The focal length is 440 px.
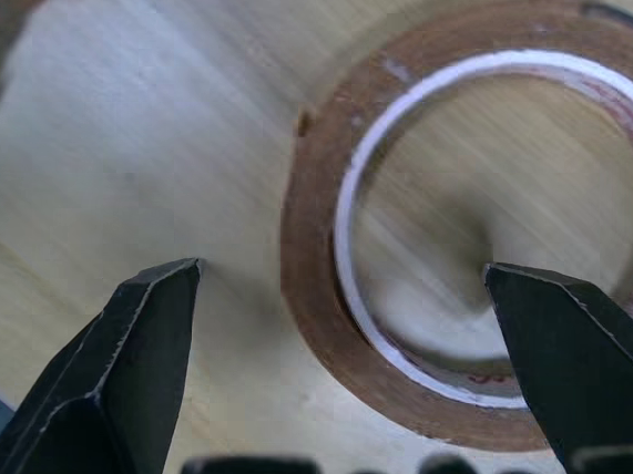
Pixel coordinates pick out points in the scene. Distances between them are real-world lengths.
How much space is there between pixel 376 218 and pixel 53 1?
0.09 meters

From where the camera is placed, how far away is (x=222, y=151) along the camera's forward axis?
10.3 centimetres

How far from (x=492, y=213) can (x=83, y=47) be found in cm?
10.5

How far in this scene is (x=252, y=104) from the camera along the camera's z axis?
0.10 m

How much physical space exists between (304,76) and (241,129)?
0.02 m

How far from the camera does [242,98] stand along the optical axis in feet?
0.33

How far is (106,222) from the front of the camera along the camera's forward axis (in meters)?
0.10

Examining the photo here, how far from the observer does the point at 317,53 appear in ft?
0.33

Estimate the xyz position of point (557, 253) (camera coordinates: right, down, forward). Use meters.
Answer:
(0.060, 0.004, 0.110)

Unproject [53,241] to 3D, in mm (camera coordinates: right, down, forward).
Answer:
(-64, 1, 104)

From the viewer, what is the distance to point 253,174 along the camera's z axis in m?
0.10

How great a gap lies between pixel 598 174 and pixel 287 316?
0.274 feet

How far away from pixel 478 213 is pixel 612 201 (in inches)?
1.34

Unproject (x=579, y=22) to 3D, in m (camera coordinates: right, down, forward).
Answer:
(0.058, -0.048, 0.096)

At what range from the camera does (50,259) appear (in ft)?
0.34

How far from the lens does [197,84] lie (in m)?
0.10

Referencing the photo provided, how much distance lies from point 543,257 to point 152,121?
10.1cm

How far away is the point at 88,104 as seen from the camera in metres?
0.10
